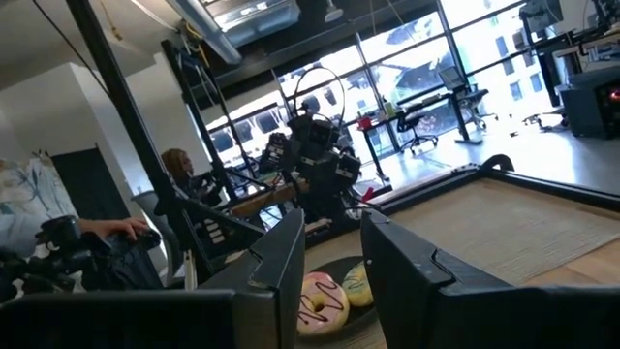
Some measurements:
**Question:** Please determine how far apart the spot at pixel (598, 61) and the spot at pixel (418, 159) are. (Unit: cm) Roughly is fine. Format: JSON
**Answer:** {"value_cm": 204}

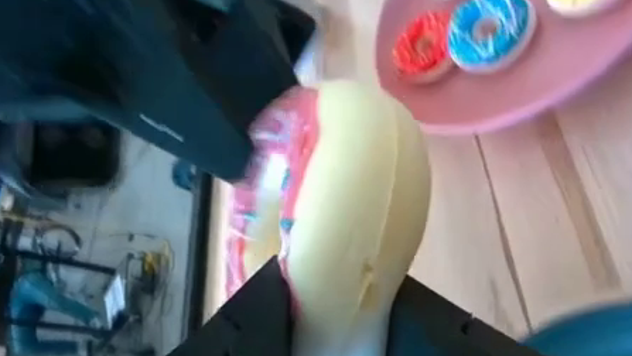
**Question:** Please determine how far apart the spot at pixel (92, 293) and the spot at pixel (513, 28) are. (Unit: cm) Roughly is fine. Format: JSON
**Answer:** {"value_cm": 389}

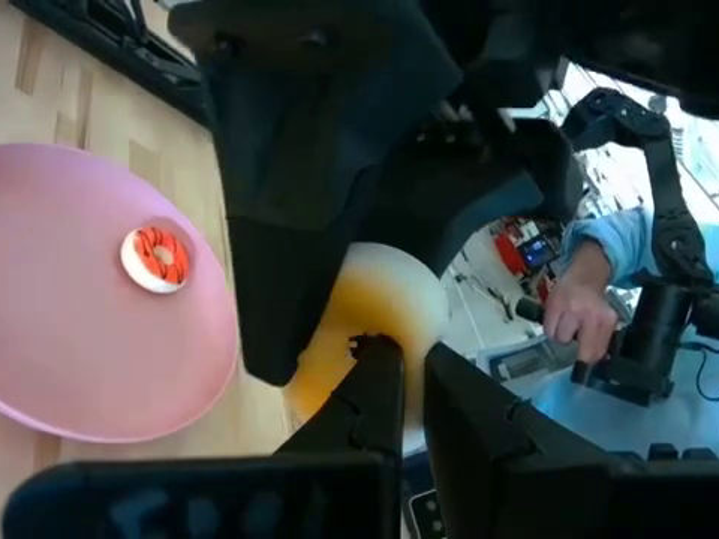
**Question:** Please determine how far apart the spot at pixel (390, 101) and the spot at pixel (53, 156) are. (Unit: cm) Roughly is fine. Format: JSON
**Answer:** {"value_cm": 30}

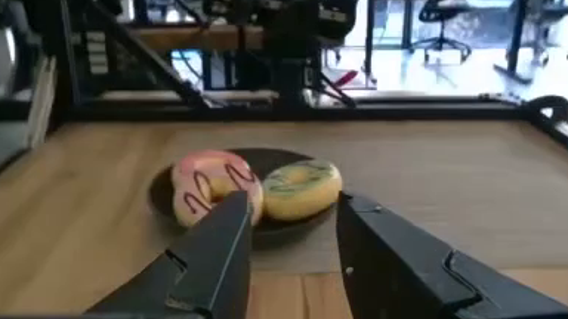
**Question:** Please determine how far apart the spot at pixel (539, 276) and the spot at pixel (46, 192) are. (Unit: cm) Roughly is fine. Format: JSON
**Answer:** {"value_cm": 49}

